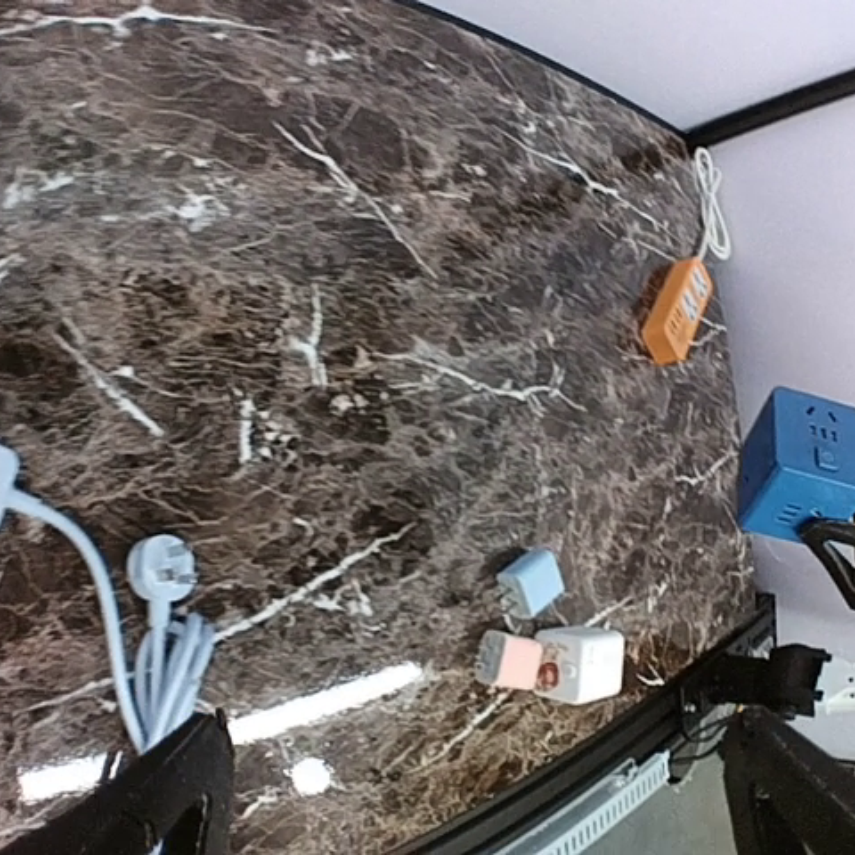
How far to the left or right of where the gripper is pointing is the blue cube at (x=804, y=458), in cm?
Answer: right by 16.2 cm
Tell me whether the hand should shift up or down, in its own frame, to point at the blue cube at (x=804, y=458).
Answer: down
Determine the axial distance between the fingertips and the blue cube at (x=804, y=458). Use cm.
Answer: 18.3 cm
